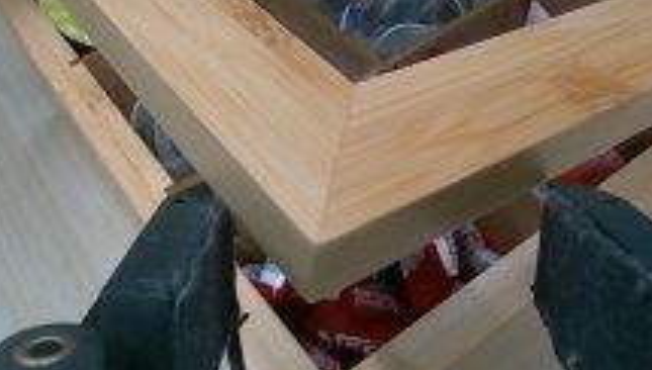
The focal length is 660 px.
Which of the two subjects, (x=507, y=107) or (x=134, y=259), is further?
(x=507, y=107)

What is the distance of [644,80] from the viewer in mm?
111

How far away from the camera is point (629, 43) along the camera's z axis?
0.124m

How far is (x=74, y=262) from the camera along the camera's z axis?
25.3cm

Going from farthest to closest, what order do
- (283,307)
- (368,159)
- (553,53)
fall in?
(283,307)
(553,53)
(368,159)

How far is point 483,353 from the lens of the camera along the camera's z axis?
140 millimetres

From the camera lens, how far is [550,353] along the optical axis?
0.591 ft

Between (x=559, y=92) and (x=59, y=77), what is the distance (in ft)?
0.520

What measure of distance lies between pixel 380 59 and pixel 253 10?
3.11 inches

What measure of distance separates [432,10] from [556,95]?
131mm

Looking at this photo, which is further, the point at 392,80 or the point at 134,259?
the point at 392,80

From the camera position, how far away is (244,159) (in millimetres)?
87

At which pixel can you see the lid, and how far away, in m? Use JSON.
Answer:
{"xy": [447, 95], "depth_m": 0.100}

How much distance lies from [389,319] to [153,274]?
113 mm

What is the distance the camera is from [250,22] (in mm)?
115

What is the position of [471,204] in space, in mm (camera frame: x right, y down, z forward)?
(20, 3, 92)

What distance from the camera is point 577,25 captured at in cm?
12.8

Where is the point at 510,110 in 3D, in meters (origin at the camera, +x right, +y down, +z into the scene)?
(0.028, -0.011, 0.098)
